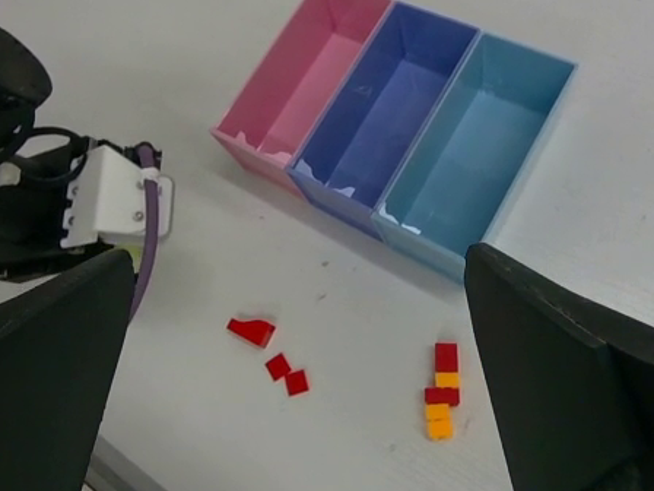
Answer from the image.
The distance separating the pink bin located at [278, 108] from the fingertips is 0.382 metres.
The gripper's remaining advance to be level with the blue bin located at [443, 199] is 0.204 metres.
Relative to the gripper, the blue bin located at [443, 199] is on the right.
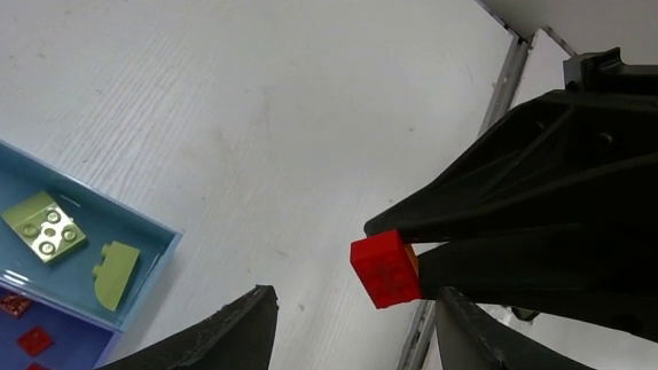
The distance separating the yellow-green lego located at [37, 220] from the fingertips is 0.281 metres.
